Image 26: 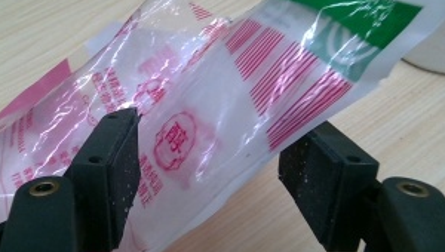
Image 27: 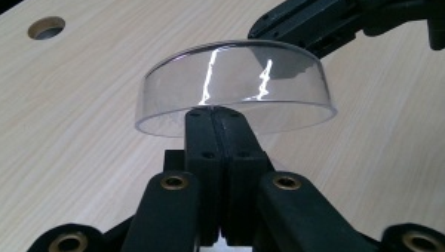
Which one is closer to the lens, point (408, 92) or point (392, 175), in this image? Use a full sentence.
Between point (408, 92) and point (392, 175), the one that comes first in depth is point (392, 175).

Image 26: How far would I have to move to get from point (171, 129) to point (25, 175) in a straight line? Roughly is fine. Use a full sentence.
Point (171, 129) and point (25, 175) sit about 7 cm from each other.

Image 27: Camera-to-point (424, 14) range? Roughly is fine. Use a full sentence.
As far as I can tell, point (424, 14) is 15 cm from the camera.

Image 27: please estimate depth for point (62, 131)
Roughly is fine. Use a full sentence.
Point (62, 131) sits 30 cm from the camera.

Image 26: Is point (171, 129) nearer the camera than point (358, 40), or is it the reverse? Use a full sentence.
In the comparison between point (171, 129) and point (358, 40), the closer to the camera is point (358, 40).

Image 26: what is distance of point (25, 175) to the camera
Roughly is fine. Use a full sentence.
Along the camera's viewing axis, point (25, 175) is 13 cm out.

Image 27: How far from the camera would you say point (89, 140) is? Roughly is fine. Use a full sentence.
The distance between the lens and point (89, 140) is 30 cm.

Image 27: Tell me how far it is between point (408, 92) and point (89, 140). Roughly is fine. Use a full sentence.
Point (408, 92) and point (89, 140) sit about 31 cm from each other.

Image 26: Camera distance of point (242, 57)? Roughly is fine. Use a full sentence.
The range from the camera to point (242, 57) is 9 cm.

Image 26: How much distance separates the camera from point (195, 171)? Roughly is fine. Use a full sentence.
From the lens, point (195, 171) is about 9 cm away.

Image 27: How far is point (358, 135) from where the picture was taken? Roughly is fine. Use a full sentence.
The range from the camera to point (358, 135) is 30 cm.

